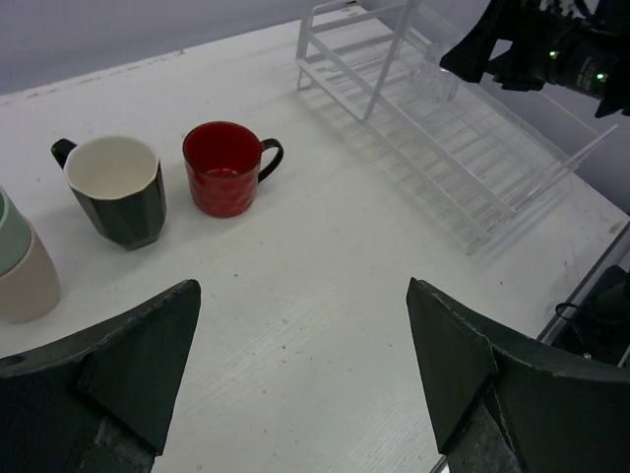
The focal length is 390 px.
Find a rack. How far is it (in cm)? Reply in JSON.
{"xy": [477, 158], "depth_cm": 65.9}
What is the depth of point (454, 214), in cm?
57.6
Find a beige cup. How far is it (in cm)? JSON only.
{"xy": [30, 288], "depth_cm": 33.1}
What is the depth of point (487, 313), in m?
0.50
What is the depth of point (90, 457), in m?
0.08
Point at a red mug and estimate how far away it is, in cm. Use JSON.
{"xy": [223, 152], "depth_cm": 49.2}
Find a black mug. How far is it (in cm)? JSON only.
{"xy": [112, 172], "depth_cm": 36.8}
